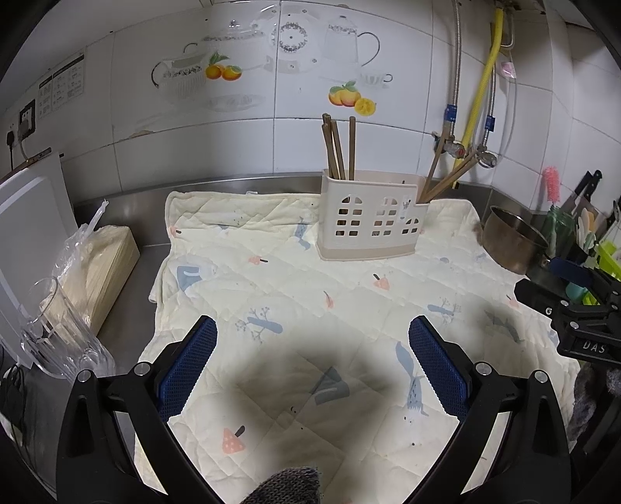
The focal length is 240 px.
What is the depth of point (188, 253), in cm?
37.7
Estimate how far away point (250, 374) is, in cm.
22.8
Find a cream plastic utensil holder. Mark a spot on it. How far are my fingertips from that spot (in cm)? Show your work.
Where the fingertips would meet: at (312, 312), depth ≈ 13.1 cm
Cream plastic utensil holder: at (372, 216), depth ≈ 36.9 cm
Ahead = object depth - fingertip depth = 36.9 - 13.1 = 23.8 cm
Right of the fingertips ≈ 9.4 cm
Down from the fingertips ≈ -9.0 cm
Distance = √(ahead² + right² + down²) = √(23.8² + 9.4² + (-9.0)²) = 27.1 cm
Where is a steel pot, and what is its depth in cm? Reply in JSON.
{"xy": [514, 244], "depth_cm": 37.3}
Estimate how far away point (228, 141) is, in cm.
38.7
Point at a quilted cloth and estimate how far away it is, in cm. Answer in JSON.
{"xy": [313, 377], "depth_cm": 23.2}
